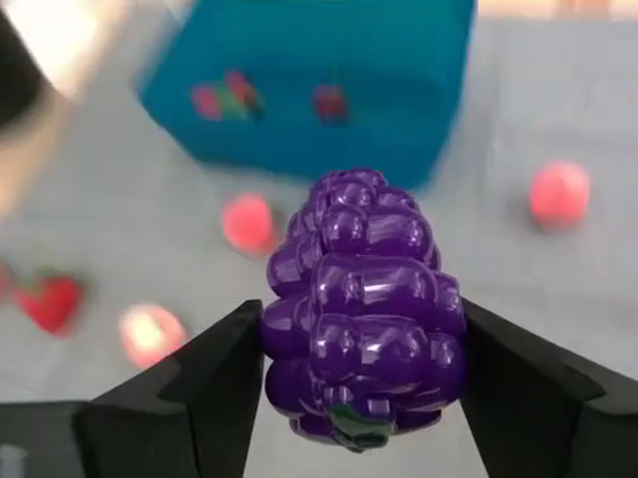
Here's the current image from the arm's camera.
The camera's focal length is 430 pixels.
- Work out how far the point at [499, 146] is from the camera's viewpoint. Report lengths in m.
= 0.288
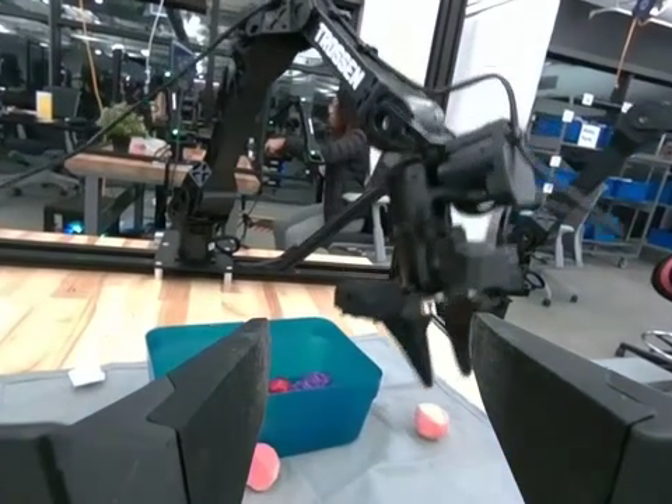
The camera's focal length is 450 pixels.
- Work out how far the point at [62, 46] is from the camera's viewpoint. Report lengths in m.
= 3.486
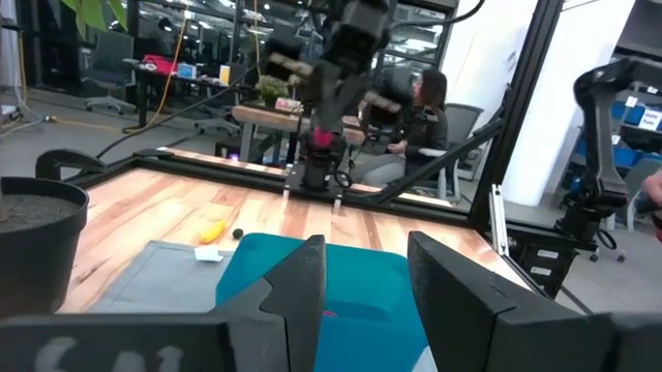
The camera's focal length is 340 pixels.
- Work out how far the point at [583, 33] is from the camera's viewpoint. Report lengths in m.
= 3.457
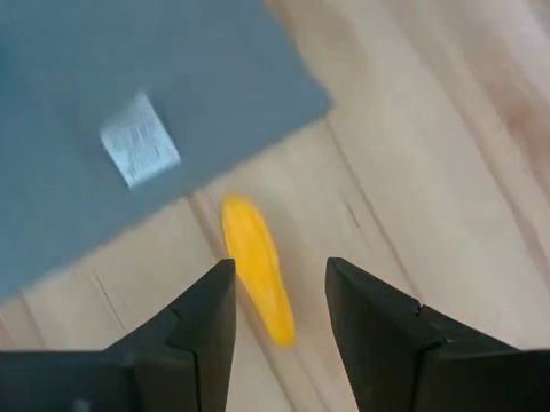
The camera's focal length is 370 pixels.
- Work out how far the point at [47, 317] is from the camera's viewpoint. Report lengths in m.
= 0.142
